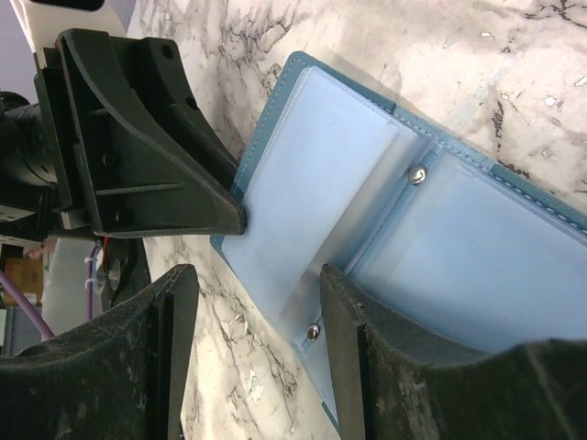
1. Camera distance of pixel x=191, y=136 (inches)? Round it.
8in or so.
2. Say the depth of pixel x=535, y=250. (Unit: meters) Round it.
Looks like 0.10m.
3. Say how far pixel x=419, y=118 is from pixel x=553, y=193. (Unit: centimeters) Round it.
Somewhere around 5cm.
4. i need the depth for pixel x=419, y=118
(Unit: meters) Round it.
Estimated at 0.14m.
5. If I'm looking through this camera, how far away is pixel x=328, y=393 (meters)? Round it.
It's 0.15m away.
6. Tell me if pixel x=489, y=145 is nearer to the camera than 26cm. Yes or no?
yes
